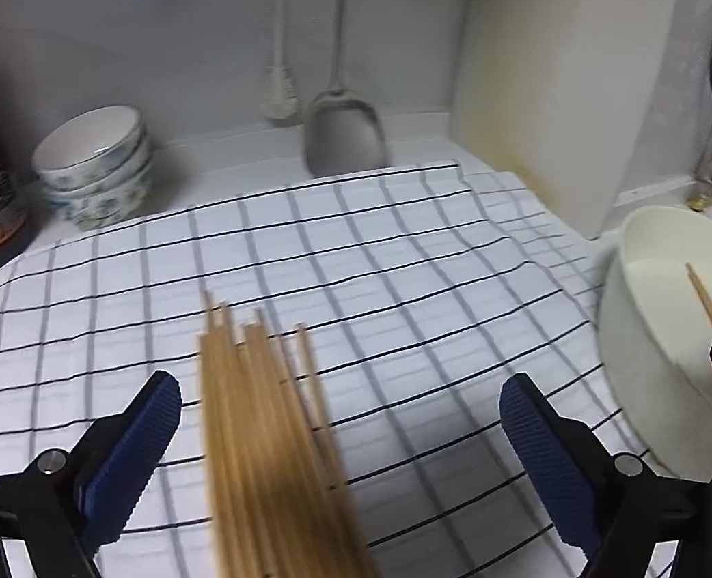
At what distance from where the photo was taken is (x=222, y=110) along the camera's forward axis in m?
0.423

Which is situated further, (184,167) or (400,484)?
(184,167)

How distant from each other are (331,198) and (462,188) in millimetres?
141

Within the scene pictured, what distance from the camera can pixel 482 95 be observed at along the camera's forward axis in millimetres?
475

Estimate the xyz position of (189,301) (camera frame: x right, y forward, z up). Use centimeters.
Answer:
(-12.6, 30.1, -1.1)

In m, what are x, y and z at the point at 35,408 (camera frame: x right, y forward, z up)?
(-0.215, 0.215, -0.086)

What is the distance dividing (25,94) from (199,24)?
8.12 inches

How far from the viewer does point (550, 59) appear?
0.366 m

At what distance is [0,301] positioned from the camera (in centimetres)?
26.6

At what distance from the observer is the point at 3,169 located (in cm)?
27.9

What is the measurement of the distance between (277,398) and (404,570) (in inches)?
5.00

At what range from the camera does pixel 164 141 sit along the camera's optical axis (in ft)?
1.368

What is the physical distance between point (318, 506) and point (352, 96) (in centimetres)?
38.3

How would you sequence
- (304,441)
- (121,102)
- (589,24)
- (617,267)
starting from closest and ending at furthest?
(304,441)
(617,267)
(589,24)
(121,102)

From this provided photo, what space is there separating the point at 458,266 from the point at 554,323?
0.311 feet

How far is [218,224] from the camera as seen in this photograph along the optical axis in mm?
349

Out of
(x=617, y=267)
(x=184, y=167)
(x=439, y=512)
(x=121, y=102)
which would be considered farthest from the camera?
(x=184, y=167)

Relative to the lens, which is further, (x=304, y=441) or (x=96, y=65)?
(x=96, y=65)

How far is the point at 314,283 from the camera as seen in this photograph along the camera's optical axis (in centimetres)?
32.7

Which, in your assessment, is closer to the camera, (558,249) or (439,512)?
(439,512)

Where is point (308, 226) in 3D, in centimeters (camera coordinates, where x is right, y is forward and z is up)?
(-4.2, 36.8, 5.5)

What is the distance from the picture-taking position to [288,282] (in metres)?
0.325

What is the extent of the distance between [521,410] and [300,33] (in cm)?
43.7
